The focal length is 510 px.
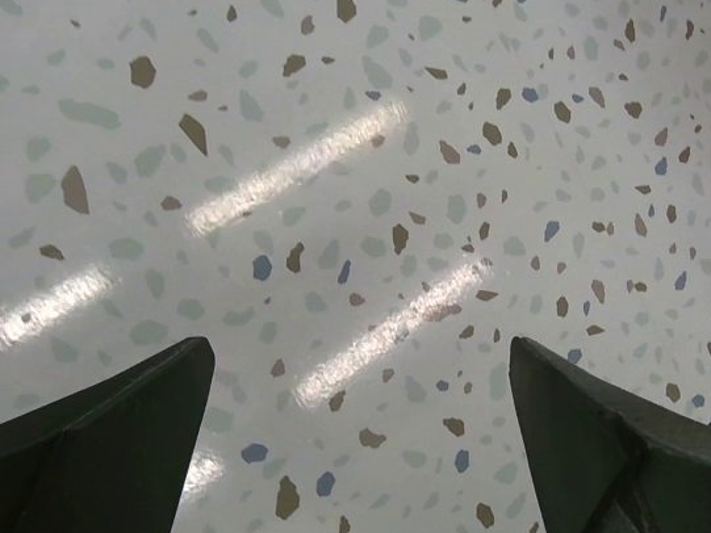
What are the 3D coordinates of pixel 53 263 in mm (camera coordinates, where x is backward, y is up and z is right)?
(-291, 2, -166)

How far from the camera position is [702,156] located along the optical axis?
0.447 m

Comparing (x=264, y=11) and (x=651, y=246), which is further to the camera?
(x=651, y=246)

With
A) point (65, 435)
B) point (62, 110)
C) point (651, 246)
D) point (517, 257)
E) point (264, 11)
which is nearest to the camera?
point (65, 435)

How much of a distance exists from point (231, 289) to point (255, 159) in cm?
8.3

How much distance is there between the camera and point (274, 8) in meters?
0.333

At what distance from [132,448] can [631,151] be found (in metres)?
0.444

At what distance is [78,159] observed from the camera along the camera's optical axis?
0.296 metres

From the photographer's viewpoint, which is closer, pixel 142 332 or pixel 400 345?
pixel 142 332

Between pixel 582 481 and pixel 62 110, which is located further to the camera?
pixel 62 110

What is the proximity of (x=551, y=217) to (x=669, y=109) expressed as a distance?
16.8cm

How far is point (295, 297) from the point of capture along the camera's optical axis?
0.331 m

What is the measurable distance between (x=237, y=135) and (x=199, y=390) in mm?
218

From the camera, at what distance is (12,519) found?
7.1 centimetres

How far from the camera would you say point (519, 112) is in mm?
387

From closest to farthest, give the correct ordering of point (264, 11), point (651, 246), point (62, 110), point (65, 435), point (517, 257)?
point (65, 435) → point (62, 110) → point (264, 11) → point (517, 257) → point (651, 246)

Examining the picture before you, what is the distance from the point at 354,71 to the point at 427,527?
31.8 centimetres

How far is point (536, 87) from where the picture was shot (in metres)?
0.393

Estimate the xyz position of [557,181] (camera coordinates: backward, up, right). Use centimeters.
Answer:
(-39.6, 6.7, 16.1)

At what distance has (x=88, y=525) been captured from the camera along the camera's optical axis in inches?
3.50

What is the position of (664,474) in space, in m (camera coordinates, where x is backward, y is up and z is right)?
(-0.066, -0.028, 0.042)

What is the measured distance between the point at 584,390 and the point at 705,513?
0.041m

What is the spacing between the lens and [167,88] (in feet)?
1.023
